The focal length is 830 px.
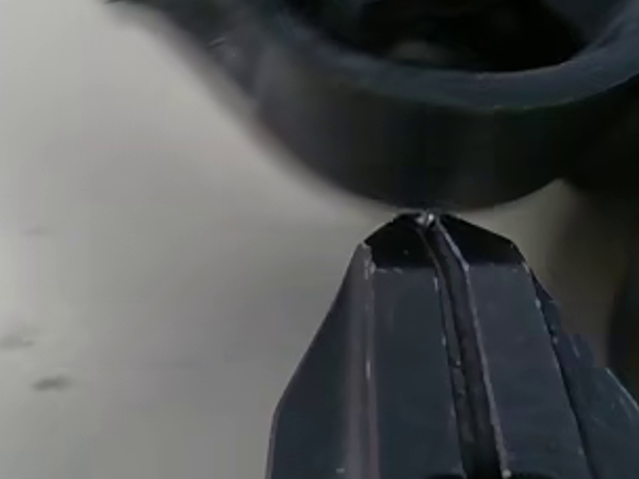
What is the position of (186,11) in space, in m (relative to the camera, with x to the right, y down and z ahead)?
(-0.016, -0.028, 0.101)

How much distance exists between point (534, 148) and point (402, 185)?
0.051 ft

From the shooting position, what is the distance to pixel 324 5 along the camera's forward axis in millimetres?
97

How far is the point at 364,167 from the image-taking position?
0.09 meters

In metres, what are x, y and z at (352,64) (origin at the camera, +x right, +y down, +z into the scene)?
(0.003, -0.018, 0.085)

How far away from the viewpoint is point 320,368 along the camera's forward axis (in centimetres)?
6.9

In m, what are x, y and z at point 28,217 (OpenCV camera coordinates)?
(-0.038, -0.003, 0.109)

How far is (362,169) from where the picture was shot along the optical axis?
0.09 m

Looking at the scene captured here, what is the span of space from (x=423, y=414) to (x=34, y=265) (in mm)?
63

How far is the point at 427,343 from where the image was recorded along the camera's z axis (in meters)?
0.07

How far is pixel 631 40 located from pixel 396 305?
44 mm

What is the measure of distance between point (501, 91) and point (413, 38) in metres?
0.02

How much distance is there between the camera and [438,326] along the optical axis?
6.8 centimetres

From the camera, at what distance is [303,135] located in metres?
0.09

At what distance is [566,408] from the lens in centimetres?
6.3

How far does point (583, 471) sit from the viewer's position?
0.06 m
